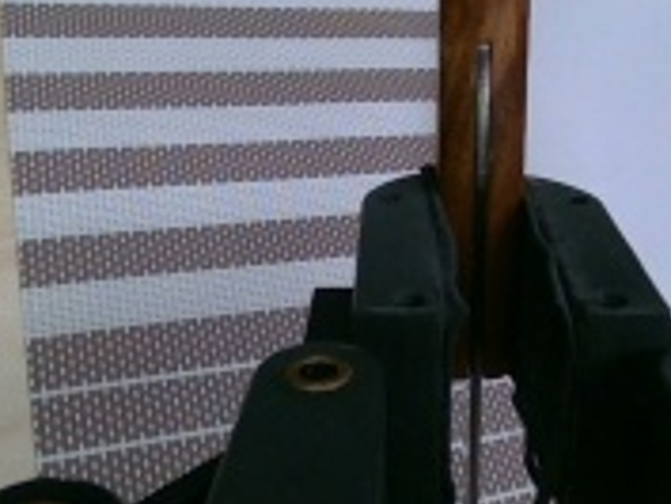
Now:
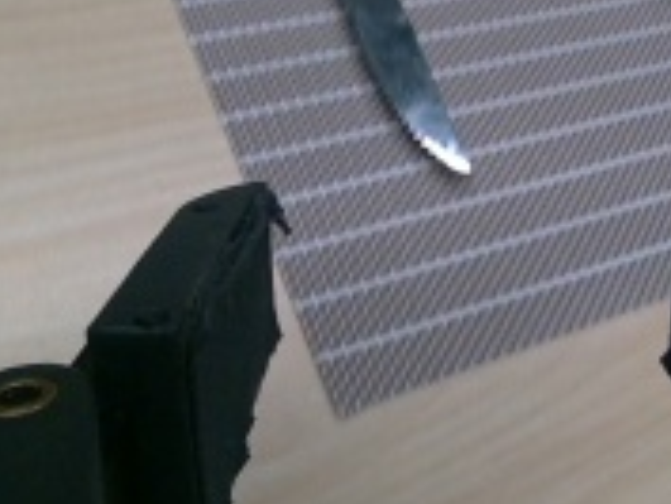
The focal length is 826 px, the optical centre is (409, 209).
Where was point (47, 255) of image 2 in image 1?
out of view
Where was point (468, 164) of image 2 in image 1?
out of view
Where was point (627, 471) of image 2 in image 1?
out of view
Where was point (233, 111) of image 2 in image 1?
out of view
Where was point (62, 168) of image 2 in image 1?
out of view
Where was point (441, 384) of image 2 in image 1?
out of view
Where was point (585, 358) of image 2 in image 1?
out of view
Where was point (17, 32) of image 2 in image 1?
out of view
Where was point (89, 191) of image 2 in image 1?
out of view
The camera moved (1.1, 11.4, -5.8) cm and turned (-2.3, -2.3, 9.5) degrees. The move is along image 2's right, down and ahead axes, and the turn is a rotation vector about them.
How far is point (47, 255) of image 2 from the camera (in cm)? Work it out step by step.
Same point in image 1: out of view, so can't triangulate
Depth by eye ≈ 17.0 cm
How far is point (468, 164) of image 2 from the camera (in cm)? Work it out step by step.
Same point in image 1: out of view, so can't triangulate
Depth by eye ≈ 20.2 cm
